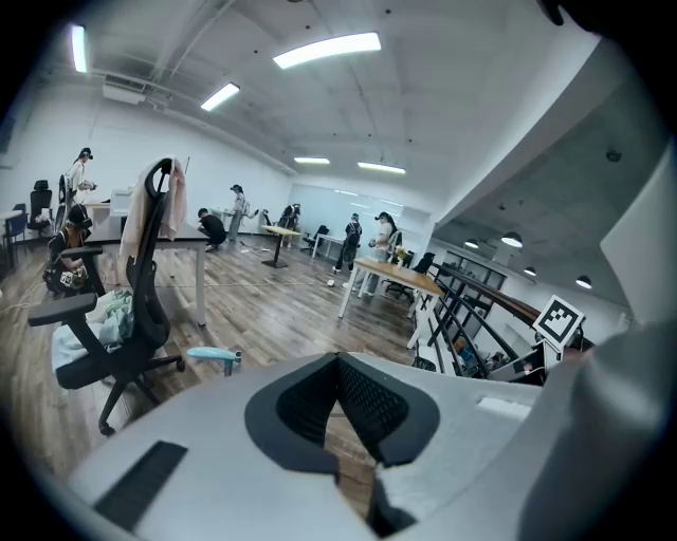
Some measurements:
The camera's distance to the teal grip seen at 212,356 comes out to 0.3 meters.
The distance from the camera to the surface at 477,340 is 5.3 meters.
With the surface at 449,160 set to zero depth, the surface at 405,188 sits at 1.2 meters.
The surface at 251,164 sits 4.4 meters from the camera.
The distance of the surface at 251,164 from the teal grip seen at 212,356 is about 6.2 meters.
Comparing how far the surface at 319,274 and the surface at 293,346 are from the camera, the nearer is the surface at 293,346.
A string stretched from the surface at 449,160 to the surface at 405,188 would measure 1.5 meters.
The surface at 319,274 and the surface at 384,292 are 1.5 meters apart.
